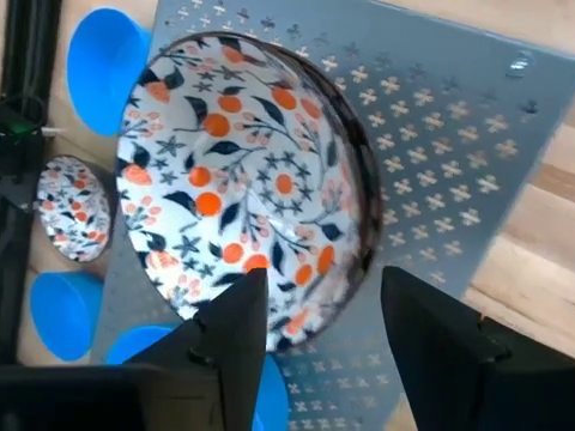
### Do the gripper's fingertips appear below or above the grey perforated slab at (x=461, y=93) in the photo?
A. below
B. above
A. below

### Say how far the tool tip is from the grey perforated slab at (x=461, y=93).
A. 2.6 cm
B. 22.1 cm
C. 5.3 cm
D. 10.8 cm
D. 10.8 cm

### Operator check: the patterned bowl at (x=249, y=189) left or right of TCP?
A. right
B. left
B. left

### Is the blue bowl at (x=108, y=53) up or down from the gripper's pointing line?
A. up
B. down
A. up

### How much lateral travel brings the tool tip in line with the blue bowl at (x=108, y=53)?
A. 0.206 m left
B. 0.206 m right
A. 0.206 m left

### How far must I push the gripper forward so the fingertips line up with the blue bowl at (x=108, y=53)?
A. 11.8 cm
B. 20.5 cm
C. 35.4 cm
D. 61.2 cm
C. 35.4 cm

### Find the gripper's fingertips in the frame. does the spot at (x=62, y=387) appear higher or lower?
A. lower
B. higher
A. lower

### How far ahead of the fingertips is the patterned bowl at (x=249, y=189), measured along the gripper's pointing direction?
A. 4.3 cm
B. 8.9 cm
B. 8.9 cm

